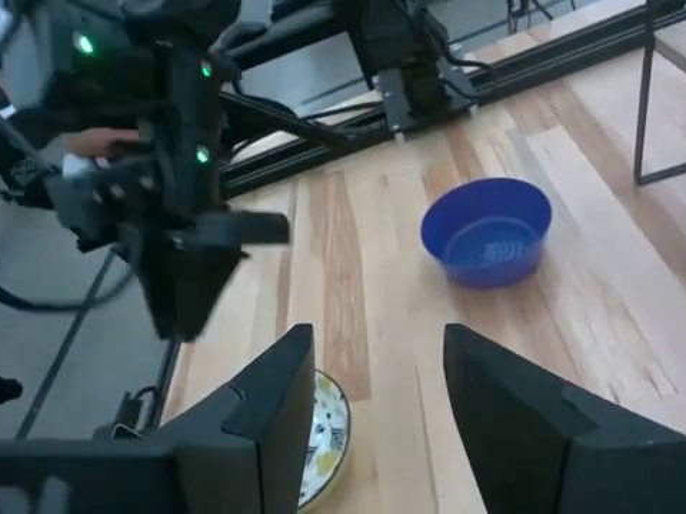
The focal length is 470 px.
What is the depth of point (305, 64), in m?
2.611
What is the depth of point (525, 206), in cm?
44.9
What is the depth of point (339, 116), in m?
0.779
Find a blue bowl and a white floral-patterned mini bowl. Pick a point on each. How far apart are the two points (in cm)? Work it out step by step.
Blue bowl: at (486, 222), depth: about 48.2 cm
White floral-patterned mini bowl: at (330, 426), depth: about 36.6 cm
Offset in the image plane: about 23.4 cm
Depth offset = 48.2 - 36.6 = 11.6 cm
Distance = sqrt(offset in the image plane^2 + depth offset^2) = sqrt(23.4^2 + 11.6^2) = 26.1 cm
